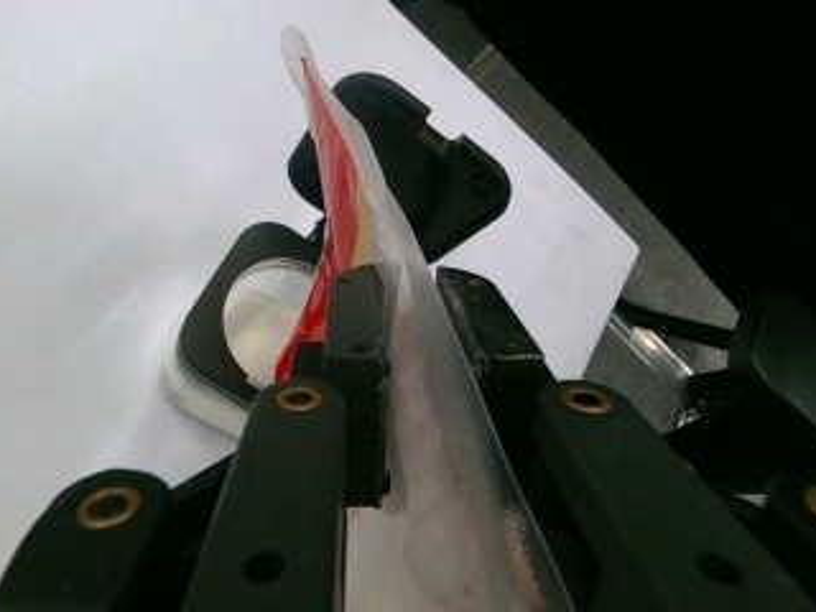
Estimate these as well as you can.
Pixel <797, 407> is 0.090 meters above the table.
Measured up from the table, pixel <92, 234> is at 0.000 meters.
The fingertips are 0.192 meters off the table.
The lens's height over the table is 0.286 meters.
